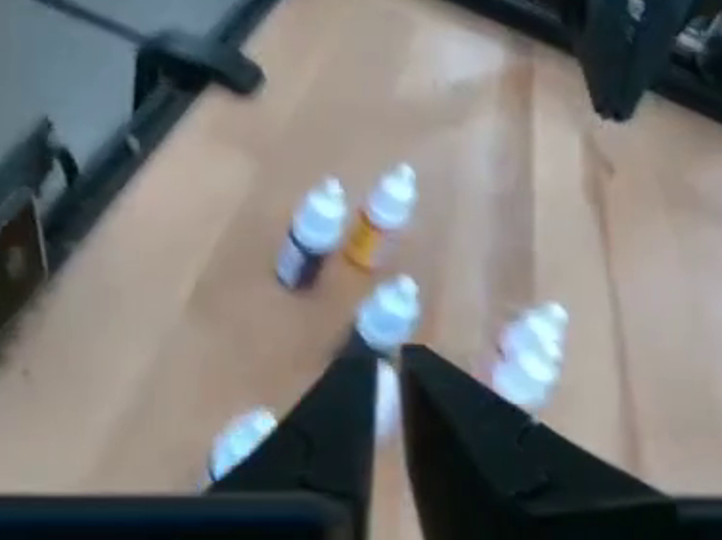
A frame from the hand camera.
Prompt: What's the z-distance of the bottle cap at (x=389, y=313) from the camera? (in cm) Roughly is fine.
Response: 20 centimeters.

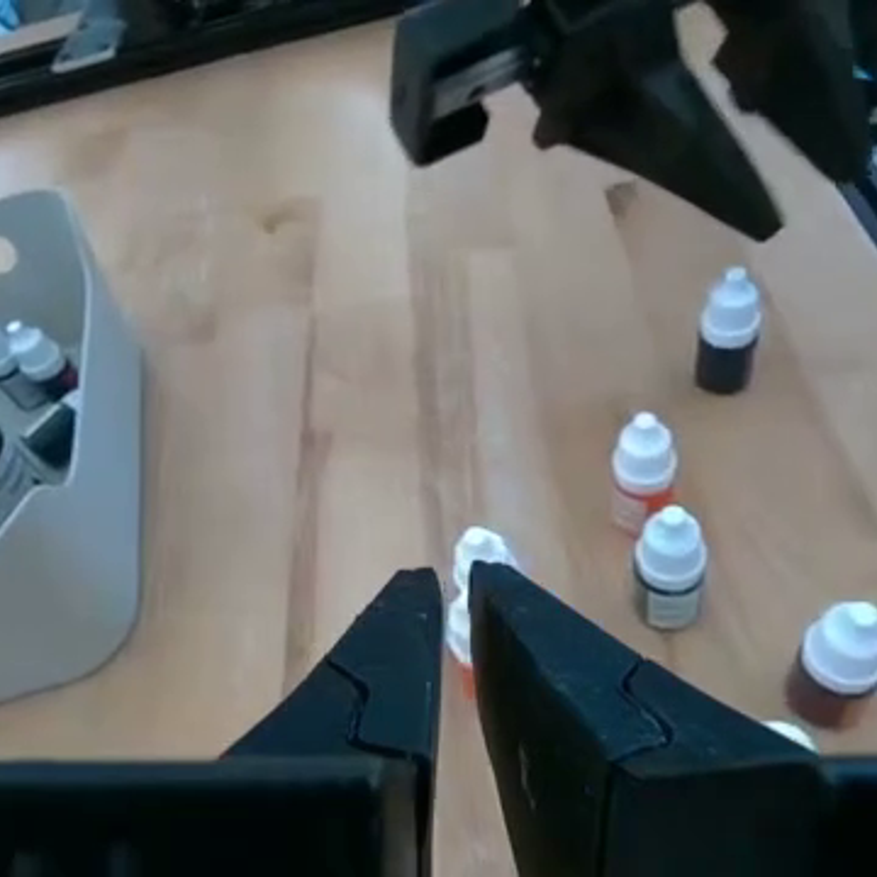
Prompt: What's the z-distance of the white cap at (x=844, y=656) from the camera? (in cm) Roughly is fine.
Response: 18 centimeters.

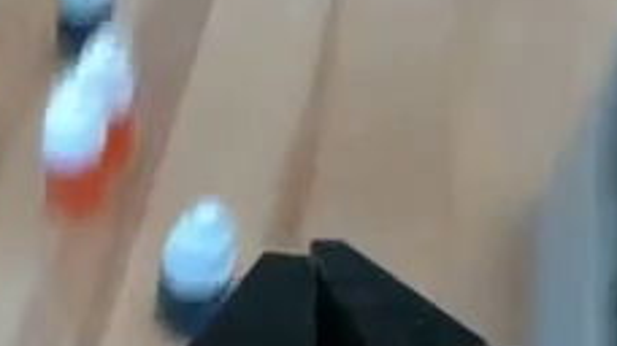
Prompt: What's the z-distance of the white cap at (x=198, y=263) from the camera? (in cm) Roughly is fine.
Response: 21 centimeters.

